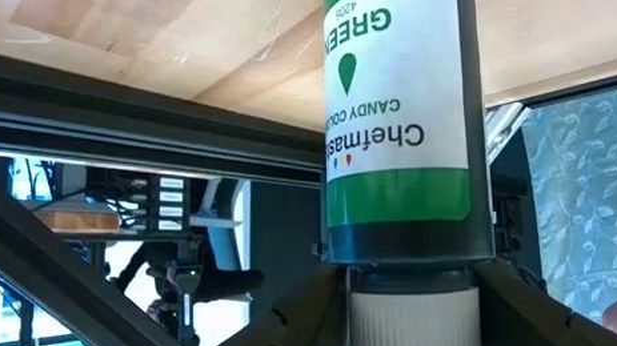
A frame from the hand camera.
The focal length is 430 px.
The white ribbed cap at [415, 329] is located 1.1 inches from the end effector's fingertips.
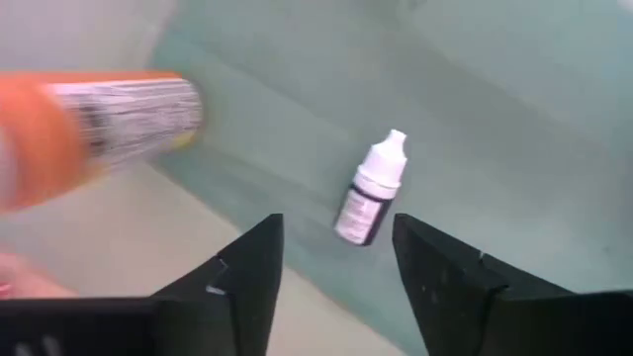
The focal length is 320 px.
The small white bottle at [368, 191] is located 1.0 inches from the end effector's fingertips.
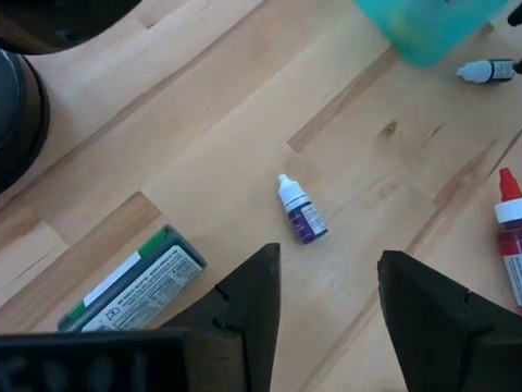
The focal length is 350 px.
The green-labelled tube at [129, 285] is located 5.0 inches from the end effector's fingertips.
